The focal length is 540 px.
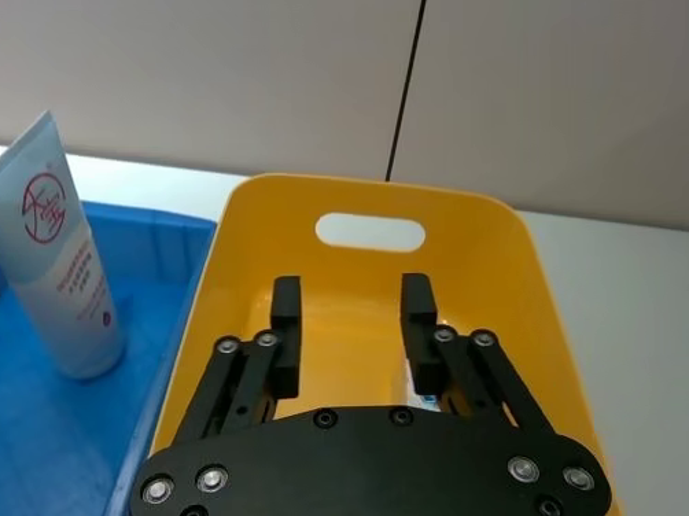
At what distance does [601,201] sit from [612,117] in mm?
104

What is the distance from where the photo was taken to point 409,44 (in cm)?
46.4

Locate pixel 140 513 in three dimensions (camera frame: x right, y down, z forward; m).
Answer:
(-0.039, 0.049, 0.104)

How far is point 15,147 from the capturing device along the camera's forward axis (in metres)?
0.259

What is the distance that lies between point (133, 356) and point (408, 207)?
223 millimetres

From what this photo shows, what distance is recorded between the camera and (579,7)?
438 mm

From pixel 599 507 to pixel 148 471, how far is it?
0.293ft

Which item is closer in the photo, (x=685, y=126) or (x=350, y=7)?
(x=350, y=7)

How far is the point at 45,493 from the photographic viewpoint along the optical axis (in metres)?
0.315

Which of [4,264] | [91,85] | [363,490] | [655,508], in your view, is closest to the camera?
[363,490]

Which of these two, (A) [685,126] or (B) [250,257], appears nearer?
(B) [250,257]

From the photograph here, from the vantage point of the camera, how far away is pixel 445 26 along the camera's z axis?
1.485 ft

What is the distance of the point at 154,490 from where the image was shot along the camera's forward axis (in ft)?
0.363

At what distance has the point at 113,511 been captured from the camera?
0.245 m

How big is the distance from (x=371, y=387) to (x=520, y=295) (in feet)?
0.414

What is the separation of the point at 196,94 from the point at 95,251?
0.744ft

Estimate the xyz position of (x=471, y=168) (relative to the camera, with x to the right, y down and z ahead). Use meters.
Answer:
(0.131, -0.093, 0.556)

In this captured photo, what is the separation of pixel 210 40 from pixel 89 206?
185 mm

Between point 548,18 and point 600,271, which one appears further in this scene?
point 600,271

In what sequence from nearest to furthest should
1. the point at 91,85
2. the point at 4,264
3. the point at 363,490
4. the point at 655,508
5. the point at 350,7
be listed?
the point at 363,490, the point at 4,264, the point at 655,508, the point at 350,7, the point at 91,85

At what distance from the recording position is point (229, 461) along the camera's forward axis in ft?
0.376

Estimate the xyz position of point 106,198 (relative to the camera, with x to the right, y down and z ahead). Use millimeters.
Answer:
(-226, -57, 504)

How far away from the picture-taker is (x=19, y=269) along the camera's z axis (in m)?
0.273
